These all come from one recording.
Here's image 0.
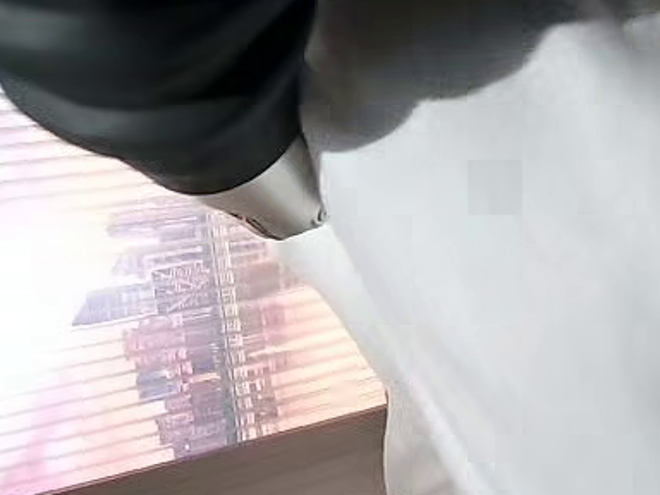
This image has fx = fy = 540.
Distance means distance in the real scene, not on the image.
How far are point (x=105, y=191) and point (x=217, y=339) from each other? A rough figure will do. 0.5 m.
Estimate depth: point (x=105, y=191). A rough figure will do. 1.4 m.
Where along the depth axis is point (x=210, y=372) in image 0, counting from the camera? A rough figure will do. 1.5 m.
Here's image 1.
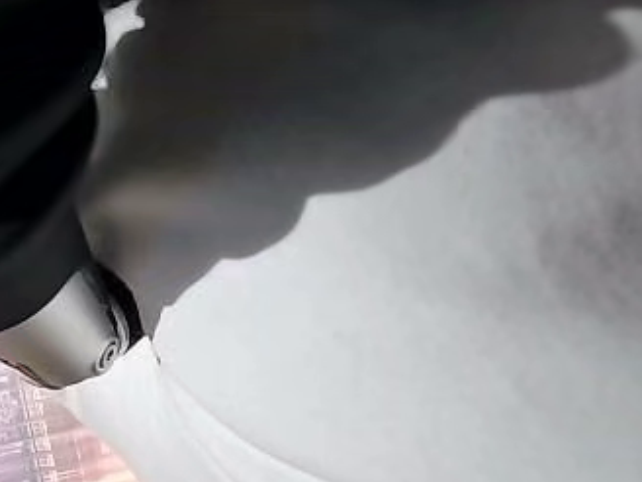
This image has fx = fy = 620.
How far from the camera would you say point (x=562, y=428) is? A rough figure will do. 0.1 m.
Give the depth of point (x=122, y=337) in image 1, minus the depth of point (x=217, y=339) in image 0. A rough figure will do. -1.4 m.
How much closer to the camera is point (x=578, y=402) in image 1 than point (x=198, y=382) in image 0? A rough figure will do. 1.4 m.
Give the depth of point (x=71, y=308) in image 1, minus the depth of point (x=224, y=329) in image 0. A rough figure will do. -1.4 m.
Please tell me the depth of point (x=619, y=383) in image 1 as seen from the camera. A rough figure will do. 0.1 m.
